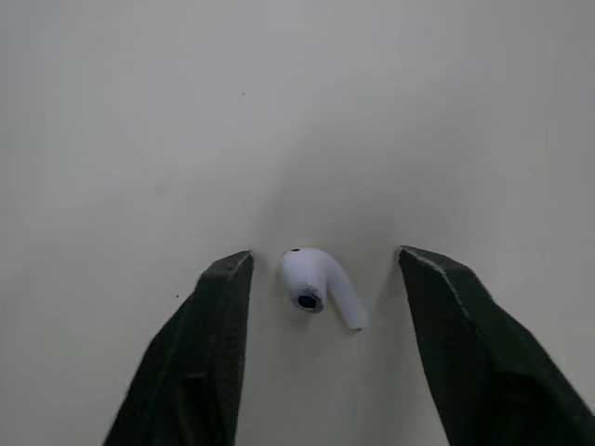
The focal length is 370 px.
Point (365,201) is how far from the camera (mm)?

That's 104 mm.

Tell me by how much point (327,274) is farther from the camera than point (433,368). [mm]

Estimated 23 mm.

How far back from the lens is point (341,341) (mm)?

102 mm, roughly.

